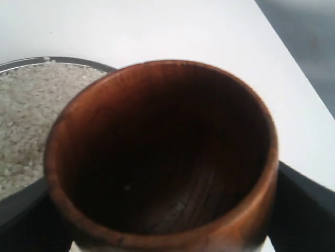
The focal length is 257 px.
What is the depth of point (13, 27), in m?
0.271
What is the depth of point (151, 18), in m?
0.356
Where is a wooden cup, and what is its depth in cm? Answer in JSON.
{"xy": [162, 158], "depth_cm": 13.2}
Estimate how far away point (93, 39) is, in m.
0.304
